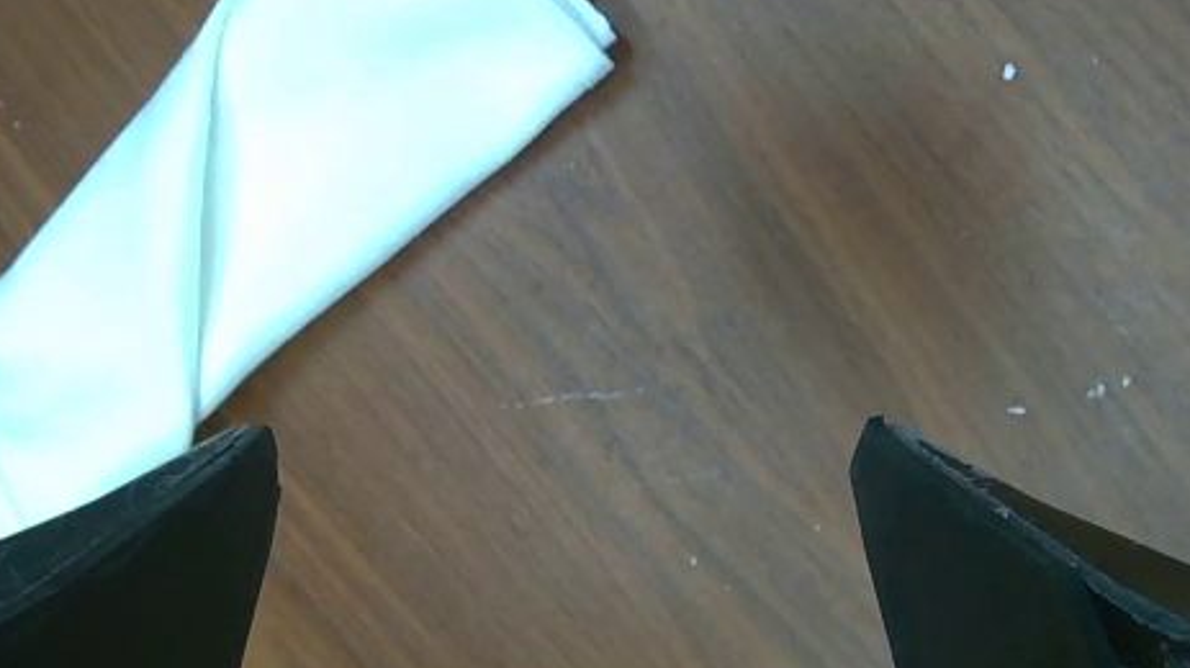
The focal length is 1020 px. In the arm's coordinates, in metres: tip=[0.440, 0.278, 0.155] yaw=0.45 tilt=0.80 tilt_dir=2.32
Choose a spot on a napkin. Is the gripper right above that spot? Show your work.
Napkin: at (271, 178)
Going straight down, the gripper lands at: (713, 327)
Gap right in the image: about -0.127 m
Gap up in the image: about 0.040 m
Image right, in the arm's axes = (cos(yaw), sin(yaw)) = (cos(0.45), sin(0.45)) = (0.900, 0.435)
Image up, in the arm's axes = (-sin(yaw), cos(yaw)) = (-0.435, 0.900)
Move = gap right * image right + gap up * image up = -0.127 * (0.900, 0.435) + 0.040 * (-0.435, 0.900) = (-0.132, -0.019) m
Goal = tip + move = (0.440, 0.278) + (-0.132, -0.019) = (0.308, 0.259) m
Distance to move = sqrt((-0.132)^2 + (-0.019)^2) = 0.133 m
Lined up (within 0.02 m)? 0.133 >= 0.02, so no
